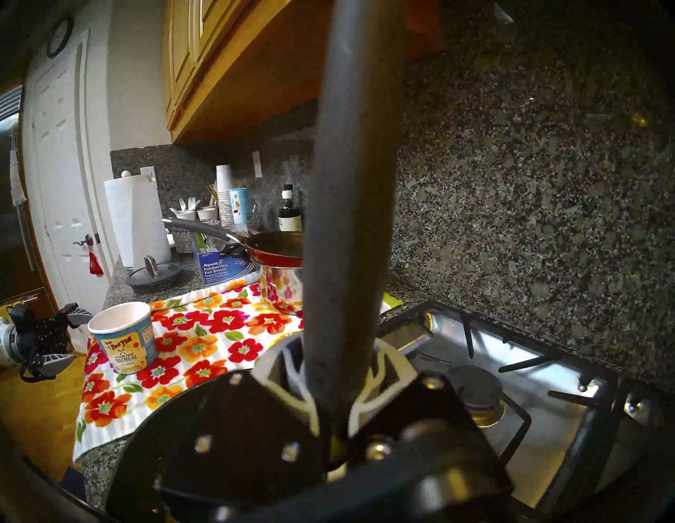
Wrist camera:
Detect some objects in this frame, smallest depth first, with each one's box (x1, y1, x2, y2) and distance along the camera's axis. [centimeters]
1. floral towel: [73, 273, 303, 463]; 42.9 cm
2. red frying pan: [162, 218, 303, 268]; 54.1 cm
3. paper towel roll: [104, 175, 171, 268]; 67.0 cm
4. dark glass bottle: [278, 184, 302, 232]; 75.5 cm
5. blue patterned cup: [229, 187, 251, 225]; 93.5 cm
6. white paper cup stack: [216, 165, 234, 226]; 102.4 cm

